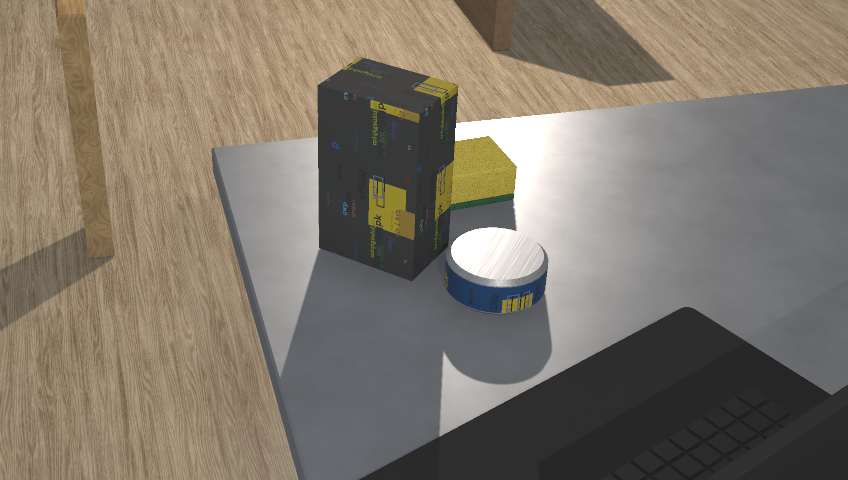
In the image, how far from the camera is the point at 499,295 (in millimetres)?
972

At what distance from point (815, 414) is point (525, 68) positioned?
2735 mm

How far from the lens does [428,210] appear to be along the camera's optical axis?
1006mm

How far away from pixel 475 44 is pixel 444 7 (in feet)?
0.876

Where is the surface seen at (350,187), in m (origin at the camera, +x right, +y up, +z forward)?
(-0.061, 0.044, 1.005)

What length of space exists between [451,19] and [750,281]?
8.363 ft

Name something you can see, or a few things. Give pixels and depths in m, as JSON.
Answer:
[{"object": "box", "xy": [385, 166], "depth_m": 0.976}]

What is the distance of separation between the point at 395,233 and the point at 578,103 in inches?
84.36

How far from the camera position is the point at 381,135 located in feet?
3.158

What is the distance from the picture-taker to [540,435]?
0.852 metres

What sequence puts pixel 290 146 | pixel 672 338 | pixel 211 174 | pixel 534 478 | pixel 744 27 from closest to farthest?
pixel 534 478 < pixel 672 338 < pixel 290 146 < pixel 211 174 < pixel 744 27

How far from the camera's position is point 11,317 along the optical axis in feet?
7.383

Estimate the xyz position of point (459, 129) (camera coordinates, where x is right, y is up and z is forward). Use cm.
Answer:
(3.7, 11.4, 125.1)

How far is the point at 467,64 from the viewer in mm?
3245

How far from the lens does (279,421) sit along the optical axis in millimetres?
2043

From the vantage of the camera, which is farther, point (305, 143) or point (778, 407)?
point (305, 143)

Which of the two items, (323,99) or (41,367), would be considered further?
(41,367)

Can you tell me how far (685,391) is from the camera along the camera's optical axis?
2.947 ft
